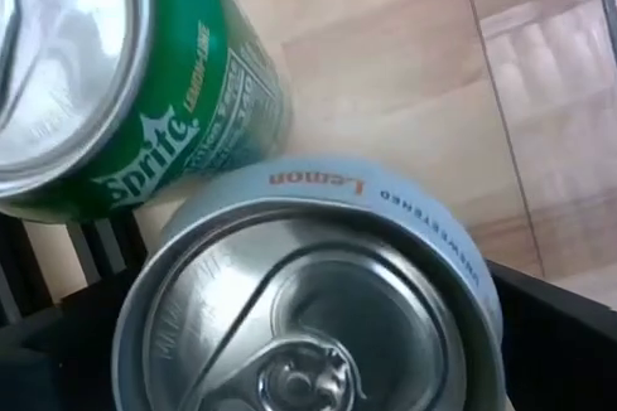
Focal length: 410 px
the green can at pixel x=53, y=82 relative to the jaws, all three axes please
(Unit: mm)
left: 43 / up: 52 / back: 37
